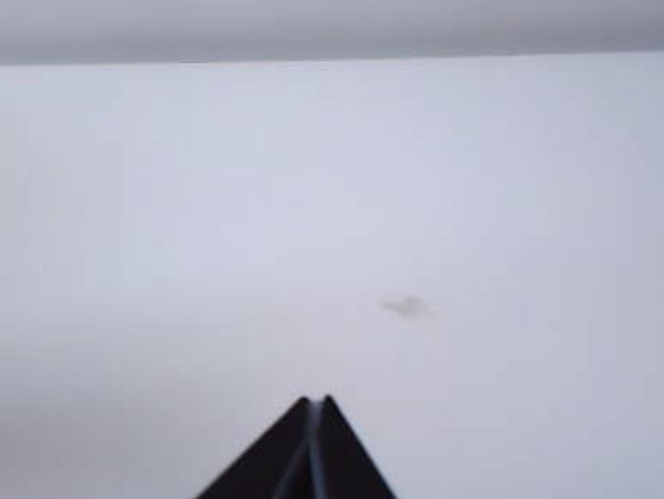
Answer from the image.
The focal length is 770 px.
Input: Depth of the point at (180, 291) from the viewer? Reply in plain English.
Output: Relative to the camera, the point at (180, 291) sits at a depth of 343 mm.
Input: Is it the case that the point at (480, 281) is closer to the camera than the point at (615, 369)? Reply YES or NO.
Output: NO
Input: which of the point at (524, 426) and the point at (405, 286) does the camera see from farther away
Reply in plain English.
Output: Of the point at (524, 426) and the point at (405, 286), the camera is farther from the point at (405, 286).
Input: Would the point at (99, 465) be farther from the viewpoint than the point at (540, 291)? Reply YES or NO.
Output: NO
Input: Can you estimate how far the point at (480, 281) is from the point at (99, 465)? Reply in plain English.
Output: In the real scene, the point at (99, 465) and the point at (480, 281) are separated by 169 mm, point to point.
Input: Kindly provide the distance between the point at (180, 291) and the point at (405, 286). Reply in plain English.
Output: As the crow flies, the point at (180, 291) to the point at (405, 286) is 99 mm.
